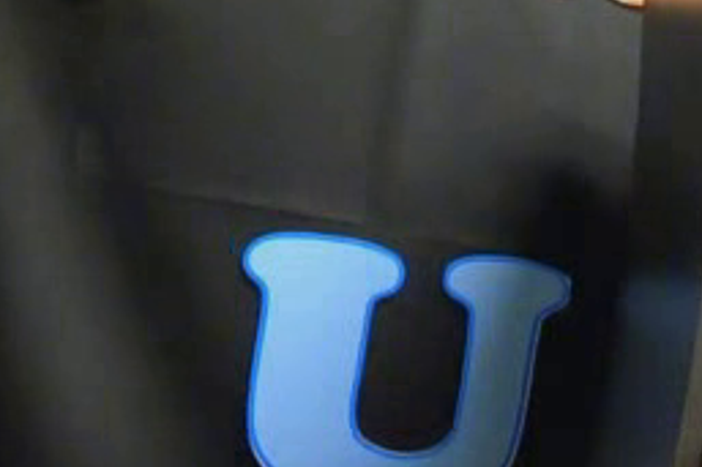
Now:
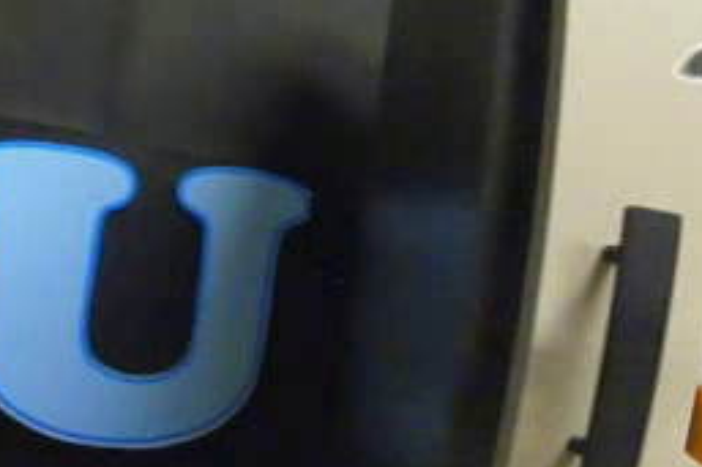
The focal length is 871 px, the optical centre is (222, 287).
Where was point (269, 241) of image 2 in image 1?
[530, 326]
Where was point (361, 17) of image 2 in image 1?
[613, 103]
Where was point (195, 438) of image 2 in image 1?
out of view
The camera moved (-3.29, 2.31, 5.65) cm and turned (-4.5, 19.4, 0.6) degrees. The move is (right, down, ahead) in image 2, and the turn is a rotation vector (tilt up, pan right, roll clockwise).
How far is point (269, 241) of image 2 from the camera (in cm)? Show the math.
In image 1: (530, 326)
Lens distortion: too large to triangulate
Depth by eye ≈ 87.7 cm
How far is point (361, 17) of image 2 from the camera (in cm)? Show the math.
In image 1: (613, 103)
Lens distortion: too large to triangulate
Depth by eye ≈ 89.8 cm
